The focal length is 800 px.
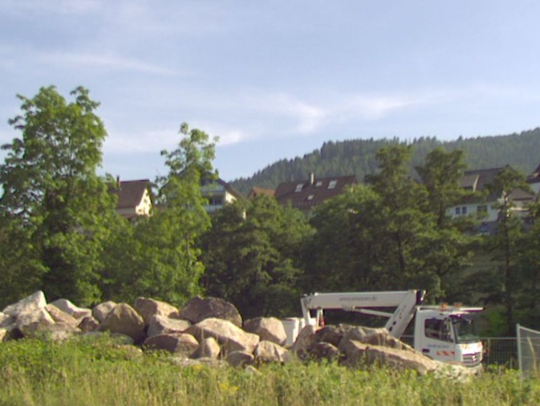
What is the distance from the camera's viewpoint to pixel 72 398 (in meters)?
11.1

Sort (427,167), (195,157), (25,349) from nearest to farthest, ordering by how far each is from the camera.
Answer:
(25,349) < (195,157) < (427,167)

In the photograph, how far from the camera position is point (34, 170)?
44.9m

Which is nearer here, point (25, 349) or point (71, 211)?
point (25, 349)

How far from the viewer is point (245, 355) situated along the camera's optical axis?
14774mm

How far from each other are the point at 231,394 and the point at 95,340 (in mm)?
6674

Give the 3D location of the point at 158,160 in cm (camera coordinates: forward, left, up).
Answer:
(3893, 543, 198)

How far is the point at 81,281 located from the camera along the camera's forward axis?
43418mm

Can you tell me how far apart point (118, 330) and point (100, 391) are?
16.2 feet

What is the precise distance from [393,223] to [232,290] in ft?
58.7

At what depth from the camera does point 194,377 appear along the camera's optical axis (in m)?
11.4

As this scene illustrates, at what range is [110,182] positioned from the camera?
4307 cm

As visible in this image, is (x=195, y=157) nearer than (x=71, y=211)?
Yes

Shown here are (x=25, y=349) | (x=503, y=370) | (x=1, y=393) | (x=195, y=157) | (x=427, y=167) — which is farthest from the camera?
(x=427, y=167)

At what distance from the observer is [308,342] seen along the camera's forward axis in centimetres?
1512

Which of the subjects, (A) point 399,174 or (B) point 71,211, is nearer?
(B) point 71,211

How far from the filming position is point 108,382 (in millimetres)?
10930

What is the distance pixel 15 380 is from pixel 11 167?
103ft

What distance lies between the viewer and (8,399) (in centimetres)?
1170

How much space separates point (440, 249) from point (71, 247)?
36898 mm

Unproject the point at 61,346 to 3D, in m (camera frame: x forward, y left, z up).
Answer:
(15.15, 4.08, -2.69)

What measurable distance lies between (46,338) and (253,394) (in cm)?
759

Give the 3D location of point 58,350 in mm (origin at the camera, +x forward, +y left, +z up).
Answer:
(14841, 4046, -2717)
